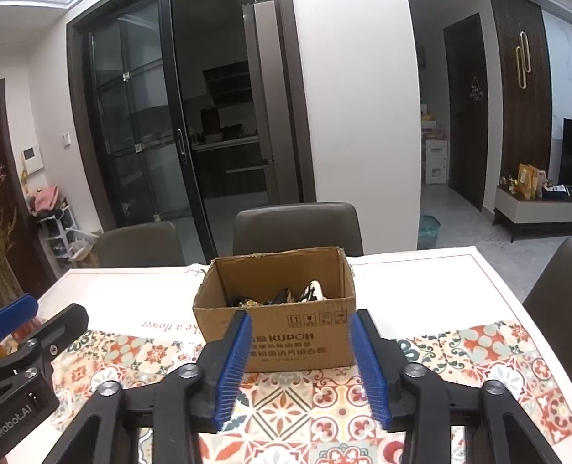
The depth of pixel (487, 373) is 32.7 cm.
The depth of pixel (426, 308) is 50.3 cm.
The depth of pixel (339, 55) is 117.3 cm.
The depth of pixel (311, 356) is 40.1 cm.
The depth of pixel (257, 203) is 331.1 cm.
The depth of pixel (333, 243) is 78.2 cm.
